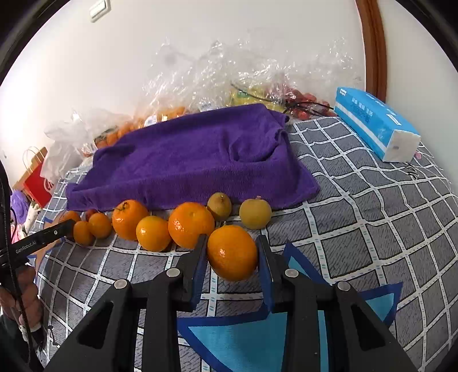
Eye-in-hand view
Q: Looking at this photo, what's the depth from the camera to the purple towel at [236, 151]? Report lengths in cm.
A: Approximately 23.4 cm.
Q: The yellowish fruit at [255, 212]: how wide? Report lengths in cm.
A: About 2.7 cm across.
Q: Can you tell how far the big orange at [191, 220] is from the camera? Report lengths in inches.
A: 5.5 in or so.
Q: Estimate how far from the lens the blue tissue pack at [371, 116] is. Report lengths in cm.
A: Roughly 17.3 cm from the viewpoint.
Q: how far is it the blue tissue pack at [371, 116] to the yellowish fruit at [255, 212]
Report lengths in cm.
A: About 21.9 cm apart.
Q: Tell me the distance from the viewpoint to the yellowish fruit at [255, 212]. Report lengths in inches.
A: That's 5.6 in.
